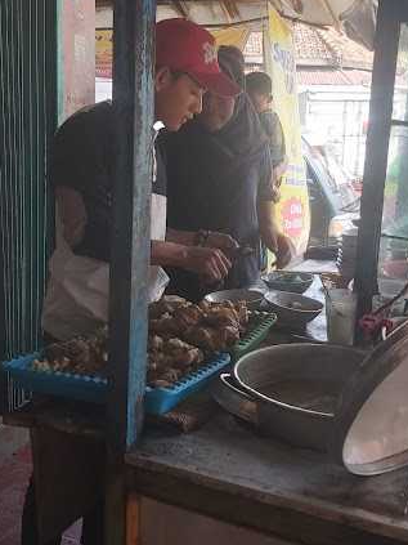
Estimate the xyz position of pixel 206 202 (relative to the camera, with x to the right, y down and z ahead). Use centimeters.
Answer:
(1, -35, 320)

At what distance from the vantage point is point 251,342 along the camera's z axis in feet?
6.08

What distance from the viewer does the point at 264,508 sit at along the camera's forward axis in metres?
1.25

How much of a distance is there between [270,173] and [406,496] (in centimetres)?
249

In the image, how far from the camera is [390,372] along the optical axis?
1.08 m

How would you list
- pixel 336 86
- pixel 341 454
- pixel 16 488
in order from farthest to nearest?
pixel 336 86 → pixel 16 488 → pixel 341 454

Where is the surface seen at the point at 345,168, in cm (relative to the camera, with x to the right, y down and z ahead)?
(239, -177, 1083)

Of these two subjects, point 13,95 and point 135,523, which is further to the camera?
point 13,95

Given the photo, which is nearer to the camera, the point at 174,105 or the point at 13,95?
the point at 174,105

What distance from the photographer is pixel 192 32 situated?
1978mm

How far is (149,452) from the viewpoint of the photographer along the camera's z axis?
135 centimetres

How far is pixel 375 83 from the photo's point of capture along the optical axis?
7.09ft

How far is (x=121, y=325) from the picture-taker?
1.31 m

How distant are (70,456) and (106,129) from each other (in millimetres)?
934

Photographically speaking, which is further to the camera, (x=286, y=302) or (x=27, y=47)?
(x=27, y=47)

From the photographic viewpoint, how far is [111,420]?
4.48 feet

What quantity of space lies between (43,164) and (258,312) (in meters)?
1.83

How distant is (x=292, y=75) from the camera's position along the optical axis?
6944 millimetres

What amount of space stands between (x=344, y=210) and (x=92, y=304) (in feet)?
22.8

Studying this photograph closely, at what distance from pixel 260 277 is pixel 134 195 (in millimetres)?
1929

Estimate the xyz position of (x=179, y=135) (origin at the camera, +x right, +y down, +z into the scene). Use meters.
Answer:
(-0.12, -0.68, 3.15)

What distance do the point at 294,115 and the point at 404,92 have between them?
4823mm

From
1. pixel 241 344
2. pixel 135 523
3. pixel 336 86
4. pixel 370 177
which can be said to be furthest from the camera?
pixel 336 86
